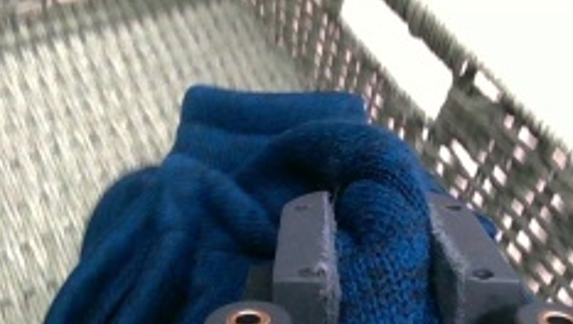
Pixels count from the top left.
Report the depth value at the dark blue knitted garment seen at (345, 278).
89 millimeters from the camera.
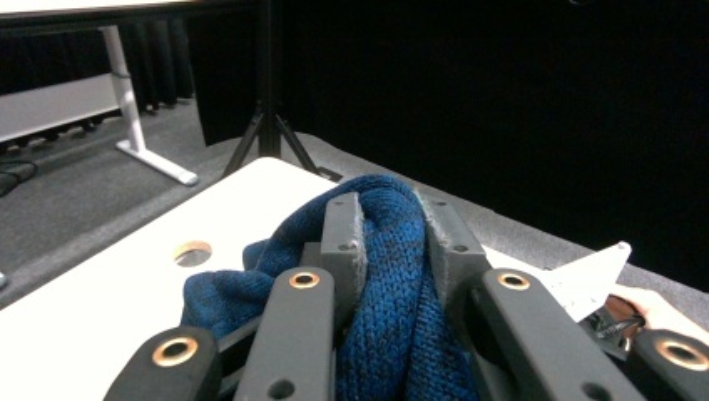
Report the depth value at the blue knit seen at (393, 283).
83 millimeters from the camera.
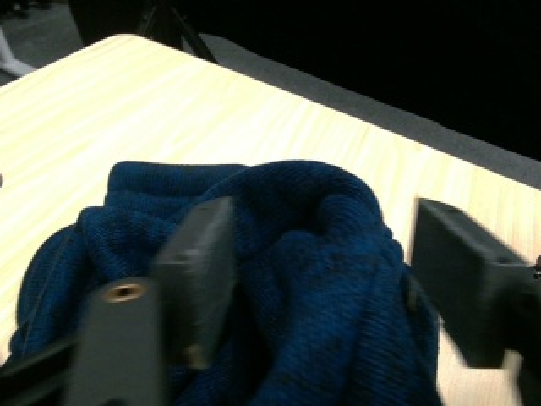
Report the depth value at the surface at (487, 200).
309 millimeters from the camera.
